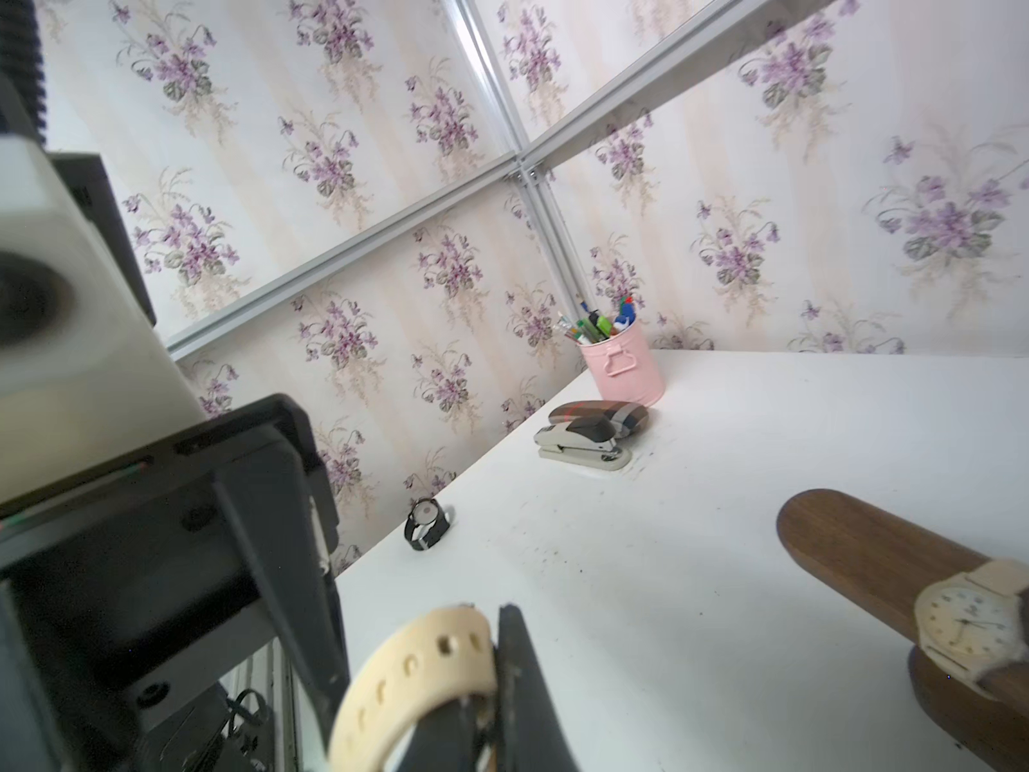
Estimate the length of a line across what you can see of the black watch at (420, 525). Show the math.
Actual size: about 6.8 cm
Endpoints: (405, 538), (442, 508)
Size in the image = sqrt((442 - 405)^2 + (538 - 508)^2) = 48 px
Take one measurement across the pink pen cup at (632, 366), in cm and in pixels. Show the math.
Actual size: about 8.5 cm
Endpoints: (596, 383), (653, 358)
Size in the image = sqrt((653 - 596)^2 + (383 - 358)^2) = 62 px
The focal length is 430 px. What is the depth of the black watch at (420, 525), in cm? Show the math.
Distance from the camera = focal length * actual size / size in the image = 430 * 6.8 / 48 = 60.9 cm
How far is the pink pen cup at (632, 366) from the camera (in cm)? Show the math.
Distance from the camera = focal length * actual size / size in the image = 430 * 8.5 / 62 = 59.0 cm
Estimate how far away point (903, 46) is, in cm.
38.7
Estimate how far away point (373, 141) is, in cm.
69.9
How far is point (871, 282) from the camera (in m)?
0.488
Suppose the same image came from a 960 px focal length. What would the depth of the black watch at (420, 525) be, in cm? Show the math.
Distance from the camera = focal length * actual size / size in the image = 960 * 6.8 / 48 = 136.0 cm
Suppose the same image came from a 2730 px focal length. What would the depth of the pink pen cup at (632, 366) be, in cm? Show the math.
Distance from the camera = focal length * actual size / size in the image = 2730 * 8.5 / 62 = 374.3 cm
